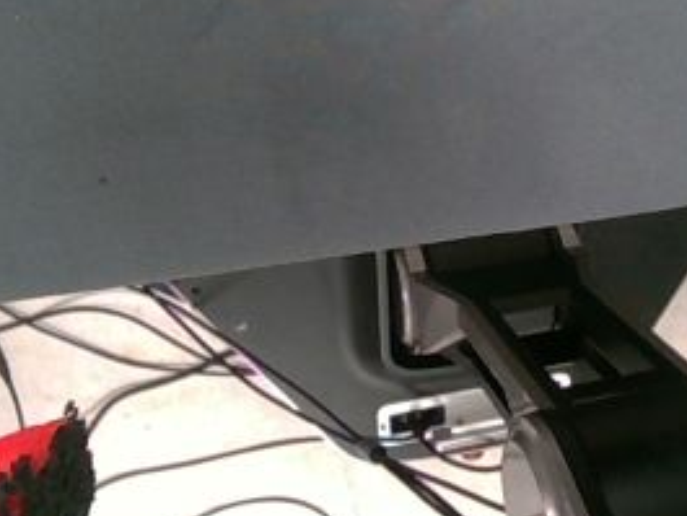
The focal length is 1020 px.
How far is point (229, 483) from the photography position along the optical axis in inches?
61.50

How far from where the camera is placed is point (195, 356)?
4.626 feet

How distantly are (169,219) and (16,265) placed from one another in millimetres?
37

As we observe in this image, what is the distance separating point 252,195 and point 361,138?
0.030m

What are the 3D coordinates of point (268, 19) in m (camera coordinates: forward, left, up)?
(0.225, 0.016, 0.053)

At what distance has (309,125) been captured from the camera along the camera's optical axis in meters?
0.240

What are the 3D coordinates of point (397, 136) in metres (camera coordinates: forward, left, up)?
(0.246, -0.014, 0.030)

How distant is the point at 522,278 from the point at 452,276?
0.063 meters

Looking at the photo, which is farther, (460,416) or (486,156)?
(460,416)

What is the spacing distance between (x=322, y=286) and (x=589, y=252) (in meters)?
0.271

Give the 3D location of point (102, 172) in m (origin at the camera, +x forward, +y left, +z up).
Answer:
(0.237, 0.054, 0.020)

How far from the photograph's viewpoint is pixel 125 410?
144.2 cm

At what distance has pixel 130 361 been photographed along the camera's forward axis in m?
1.396

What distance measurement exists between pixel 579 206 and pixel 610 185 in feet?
0.033

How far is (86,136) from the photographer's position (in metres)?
0.232

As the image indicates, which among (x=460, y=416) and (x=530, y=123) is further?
(x=460, y=416)

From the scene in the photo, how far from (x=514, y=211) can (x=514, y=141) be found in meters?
0.021

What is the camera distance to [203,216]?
24.8cm

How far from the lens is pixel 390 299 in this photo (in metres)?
0.970

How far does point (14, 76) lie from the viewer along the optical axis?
222 millimetres
